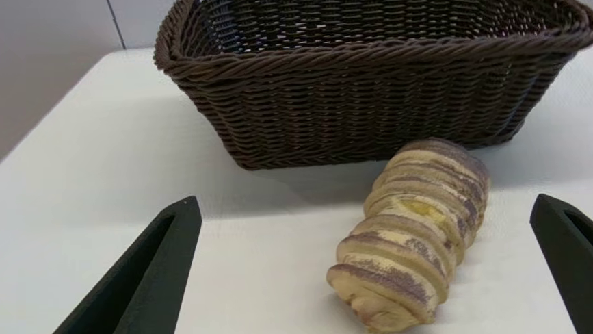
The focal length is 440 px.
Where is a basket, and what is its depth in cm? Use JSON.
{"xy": [334, 66], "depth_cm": 26.7}
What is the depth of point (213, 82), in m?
0.273
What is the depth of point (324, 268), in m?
0.272
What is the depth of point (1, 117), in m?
0.639
